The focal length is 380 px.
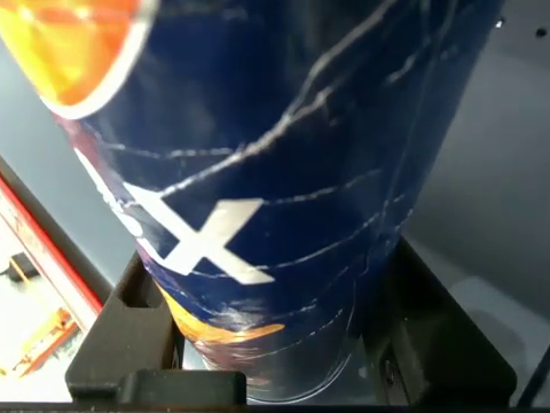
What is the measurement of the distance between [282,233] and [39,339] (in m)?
1.30

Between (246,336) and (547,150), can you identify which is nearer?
(246,336)

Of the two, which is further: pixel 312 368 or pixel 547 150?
pixel 547 150

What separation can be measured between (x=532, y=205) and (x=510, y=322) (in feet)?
0.24

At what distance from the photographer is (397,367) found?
8.2 cm

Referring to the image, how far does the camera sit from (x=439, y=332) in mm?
80

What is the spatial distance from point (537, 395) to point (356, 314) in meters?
0.13

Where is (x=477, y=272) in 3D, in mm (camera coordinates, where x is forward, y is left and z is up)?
(196, -101, -33)

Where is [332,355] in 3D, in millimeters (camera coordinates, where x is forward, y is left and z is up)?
(97, -15, -38)

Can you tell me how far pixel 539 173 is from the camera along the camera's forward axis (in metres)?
0.23

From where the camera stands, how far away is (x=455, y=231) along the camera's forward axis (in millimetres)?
211

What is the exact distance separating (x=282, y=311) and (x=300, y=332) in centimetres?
1.2

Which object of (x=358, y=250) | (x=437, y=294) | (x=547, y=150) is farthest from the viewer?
(x=547, y=150)

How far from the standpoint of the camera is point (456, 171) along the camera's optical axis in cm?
23.4

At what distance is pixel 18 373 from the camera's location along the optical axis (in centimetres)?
103.0

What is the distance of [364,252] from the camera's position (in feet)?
0.21

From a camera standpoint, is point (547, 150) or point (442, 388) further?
point (547, 150)

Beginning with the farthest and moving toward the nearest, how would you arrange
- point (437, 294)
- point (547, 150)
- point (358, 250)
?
point (547, 150), point (437, 294), point (358, 250)

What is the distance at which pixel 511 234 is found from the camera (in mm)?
207

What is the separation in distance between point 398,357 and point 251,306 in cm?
3.7

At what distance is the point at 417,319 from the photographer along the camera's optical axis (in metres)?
0.08

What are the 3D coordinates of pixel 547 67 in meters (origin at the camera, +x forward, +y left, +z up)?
(0.259, -0.176, 0.091)
